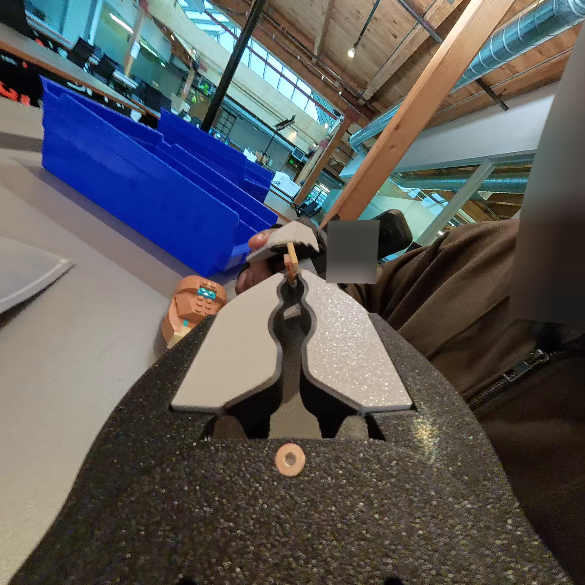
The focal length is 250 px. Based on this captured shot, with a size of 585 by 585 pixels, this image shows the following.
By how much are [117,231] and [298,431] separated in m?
0.32

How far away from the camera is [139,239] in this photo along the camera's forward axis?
32.5 cm

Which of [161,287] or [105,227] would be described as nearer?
[161,287]

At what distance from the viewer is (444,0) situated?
2.42m

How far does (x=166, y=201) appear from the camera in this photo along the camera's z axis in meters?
0.31

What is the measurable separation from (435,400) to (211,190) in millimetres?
523

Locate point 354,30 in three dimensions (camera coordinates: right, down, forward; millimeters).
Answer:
(976, -4154, 3884)

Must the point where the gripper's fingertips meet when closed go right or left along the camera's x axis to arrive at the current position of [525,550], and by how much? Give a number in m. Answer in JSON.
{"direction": "right", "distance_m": 0.040}

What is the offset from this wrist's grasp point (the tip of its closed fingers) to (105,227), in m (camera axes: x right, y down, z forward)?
(-0.229, -0.071, 0.158)

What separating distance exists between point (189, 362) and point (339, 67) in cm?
674.5

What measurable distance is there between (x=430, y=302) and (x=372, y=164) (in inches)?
63.41

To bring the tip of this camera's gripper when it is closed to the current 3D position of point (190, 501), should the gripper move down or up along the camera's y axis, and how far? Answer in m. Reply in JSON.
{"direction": "down", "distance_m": 0.047}

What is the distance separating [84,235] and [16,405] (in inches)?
7.93

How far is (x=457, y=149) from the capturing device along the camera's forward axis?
125.09 inches

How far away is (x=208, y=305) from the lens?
0.21m

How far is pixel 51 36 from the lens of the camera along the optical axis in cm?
348.3

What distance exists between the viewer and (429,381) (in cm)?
7.0

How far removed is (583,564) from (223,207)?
0.39 m

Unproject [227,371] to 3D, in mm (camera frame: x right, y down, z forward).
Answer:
(-19, 24, 73)

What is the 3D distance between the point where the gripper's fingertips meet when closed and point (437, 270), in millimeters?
300

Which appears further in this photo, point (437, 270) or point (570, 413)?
point (437, 270)

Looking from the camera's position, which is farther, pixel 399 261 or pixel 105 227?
pixel 399 261

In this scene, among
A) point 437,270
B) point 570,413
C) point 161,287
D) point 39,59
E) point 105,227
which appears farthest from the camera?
point 39,59

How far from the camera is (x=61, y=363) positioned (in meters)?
0.15

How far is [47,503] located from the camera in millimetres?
106

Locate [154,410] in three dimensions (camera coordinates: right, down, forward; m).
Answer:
(-0.035, 0.030, 0.063)

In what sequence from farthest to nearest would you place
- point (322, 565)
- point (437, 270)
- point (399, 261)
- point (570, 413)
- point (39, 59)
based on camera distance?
point (39, 59) → point (399, 261) → point (437, 270) → point (570, 413) → point (322, 565)
